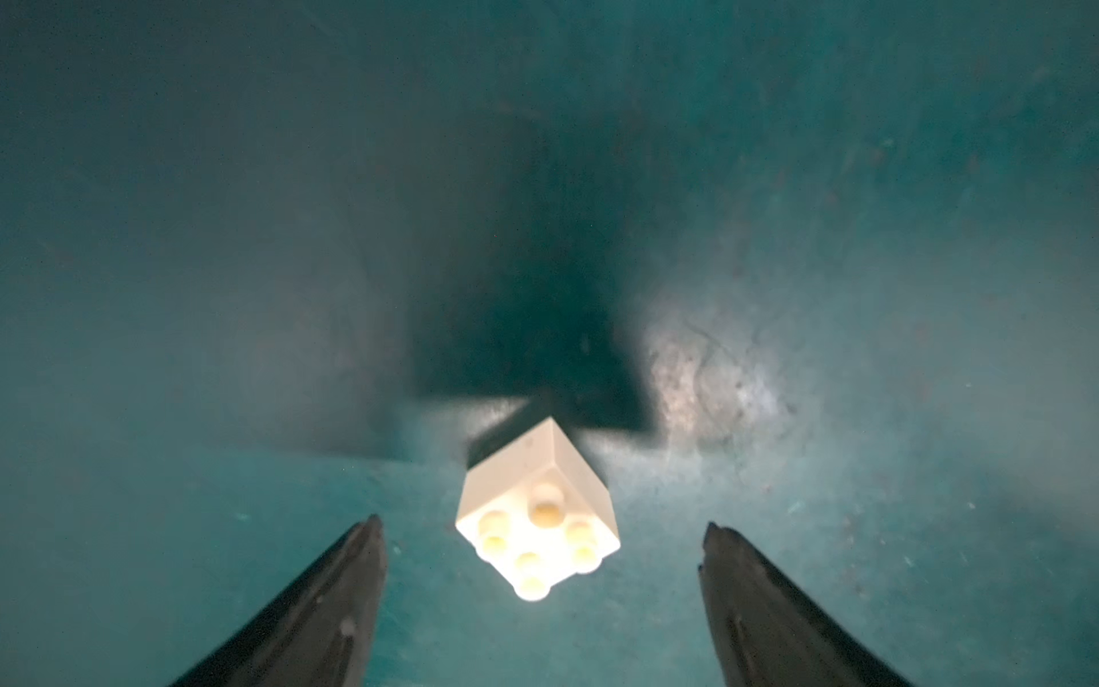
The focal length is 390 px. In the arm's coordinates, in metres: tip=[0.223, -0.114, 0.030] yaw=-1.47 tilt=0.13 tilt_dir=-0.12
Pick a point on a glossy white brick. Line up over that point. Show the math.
Glossy white brick: pixel (535, 505)
Going straight down, the gripper lands at: (544, 541)
Offset right in the image ≈ -0.002 m
Offset up in the image ≈ 0.011 m
Image right, in the arm's axes = (cos(yaw), sin(yaw)) = (cos(-1.47), sin(-1.47)) = (0.101, -0.995)
Image up, in the arm's axes = (-sin(yaw), cos(yaw)) = (0.995, 0.101)
Move = offset right · image right + offset up · image up = -0.002 · (0.101, -0.995) + 0.011 · (0.995, 0.101) = (0.011, 0.003) m
Target = tip + move = (0.223, -0.114) + (0.011, 0.003) = (0.234, -0.111) m
Length of the move = √(0.011² + 0.003²) = 0.011 m
Lined up before moving (within 0.02 m)? 0.011 < 0.02, so yes
